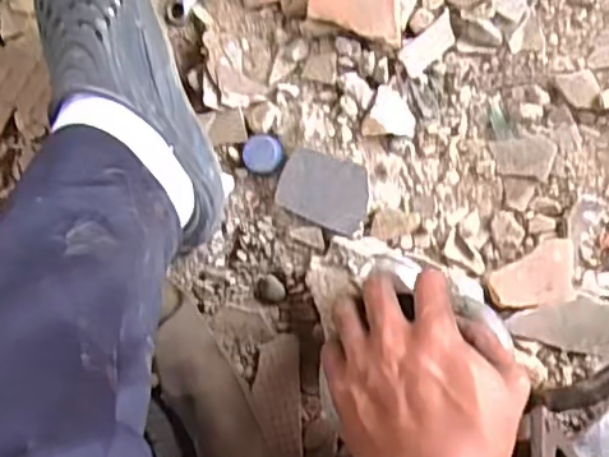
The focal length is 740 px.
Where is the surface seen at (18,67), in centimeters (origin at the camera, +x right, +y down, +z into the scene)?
(-25.1, -14.2, 64.6)

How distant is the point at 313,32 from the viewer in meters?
0.62

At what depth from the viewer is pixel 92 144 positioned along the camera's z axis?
51.4 cm

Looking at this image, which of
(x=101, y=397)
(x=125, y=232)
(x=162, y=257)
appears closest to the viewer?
(x=101, y=397)

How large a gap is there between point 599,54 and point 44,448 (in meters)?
0.50

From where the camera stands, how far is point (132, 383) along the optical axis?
436 mm

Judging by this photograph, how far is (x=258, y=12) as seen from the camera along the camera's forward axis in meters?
0.63

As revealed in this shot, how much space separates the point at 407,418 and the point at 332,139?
27.0 cm

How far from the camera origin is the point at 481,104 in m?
0.61

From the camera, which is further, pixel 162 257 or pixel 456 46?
pixel 456 46

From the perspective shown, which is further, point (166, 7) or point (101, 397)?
point (166, 7)

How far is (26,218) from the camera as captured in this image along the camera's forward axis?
17.62 inches

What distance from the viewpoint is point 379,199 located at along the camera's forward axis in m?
0.60

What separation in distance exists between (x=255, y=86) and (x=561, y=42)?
0.25 metres

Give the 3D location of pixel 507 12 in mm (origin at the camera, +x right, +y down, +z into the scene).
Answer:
(163, -173, 592)

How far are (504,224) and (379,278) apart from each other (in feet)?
0.59

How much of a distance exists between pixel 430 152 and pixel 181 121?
8.01 inches

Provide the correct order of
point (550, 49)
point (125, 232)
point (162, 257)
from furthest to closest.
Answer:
point (550, 49) > point (162, 257) > point (125, 232)

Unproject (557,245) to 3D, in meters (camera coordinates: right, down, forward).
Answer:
(0.196, 0.013, 0.573)

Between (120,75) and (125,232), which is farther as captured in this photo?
(120,75)

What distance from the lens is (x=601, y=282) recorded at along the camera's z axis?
0.58 meters

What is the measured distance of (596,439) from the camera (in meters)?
0.57

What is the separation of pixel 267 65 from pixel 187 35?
75 mm
